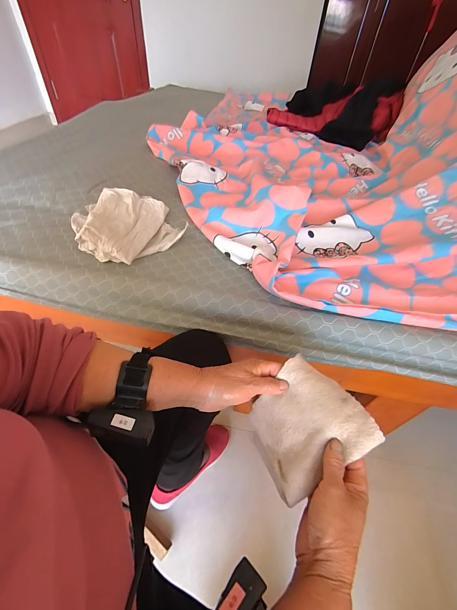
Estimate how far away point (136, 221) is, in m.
0.601
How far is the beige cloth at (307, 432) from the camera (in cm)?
34.5
